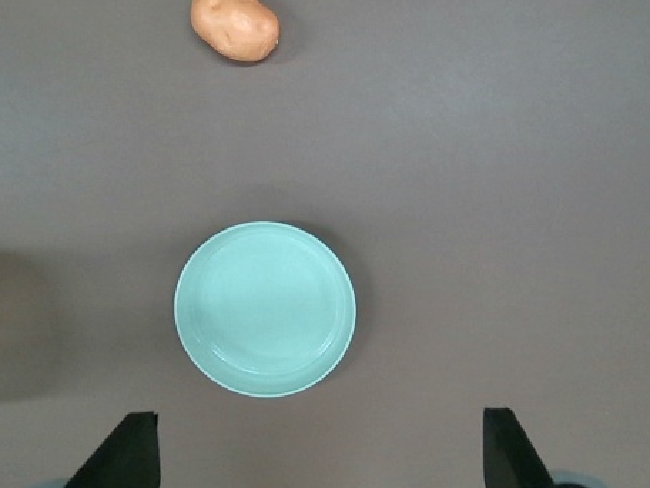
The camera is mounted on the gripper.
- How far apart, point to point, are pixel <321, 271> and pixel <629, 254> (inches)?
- Looks like 13.9 inches.
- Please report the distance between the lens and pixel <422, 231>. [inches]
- 24.2 inches from the camera.
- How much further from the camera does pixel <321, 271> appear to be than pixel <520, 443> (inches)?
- 19.9 inches, approximately.
